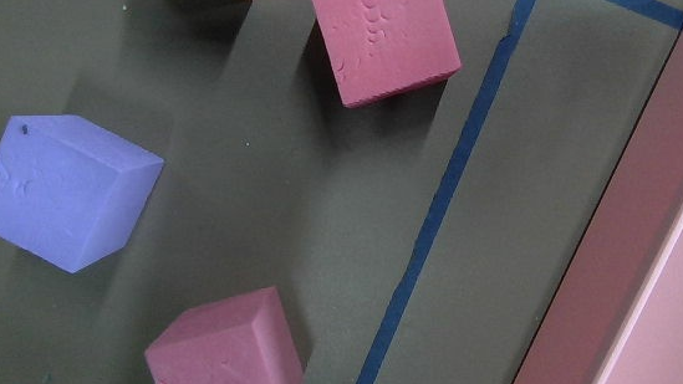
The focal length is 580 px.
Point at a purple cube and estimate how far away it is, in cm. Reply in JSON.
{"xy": [67, 187], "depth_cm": 28.5}
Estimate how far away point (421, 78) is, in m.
0.274
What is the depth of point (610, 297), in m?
0.265
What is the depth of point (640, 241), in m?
0.259
